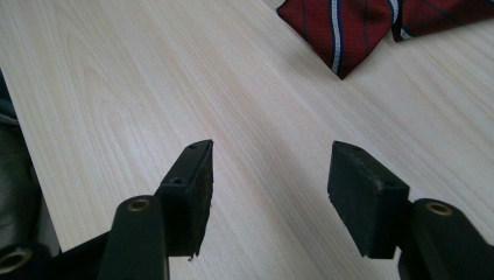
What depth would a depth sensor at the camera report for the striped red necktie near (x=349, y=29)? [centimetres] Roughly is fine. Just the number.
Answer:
15
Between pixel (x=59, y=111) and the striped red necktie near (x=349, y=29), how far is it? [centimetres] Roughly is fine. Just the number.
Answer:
22
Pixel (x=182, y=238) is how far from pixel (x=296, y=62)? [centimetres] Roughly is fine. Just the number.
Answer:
14
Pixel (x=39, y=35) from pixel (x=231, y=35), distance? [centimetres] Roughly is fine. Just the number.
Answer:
18
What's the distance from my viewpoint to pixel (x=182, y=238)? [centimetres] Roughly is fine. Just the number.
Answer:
7
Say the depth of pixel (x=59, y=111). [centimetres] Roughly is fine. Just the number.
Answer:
20
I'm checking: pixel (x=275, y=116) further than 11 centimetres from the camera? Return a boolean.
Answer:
true
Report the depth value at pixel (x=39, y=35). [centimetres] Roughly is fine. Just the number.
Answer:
23
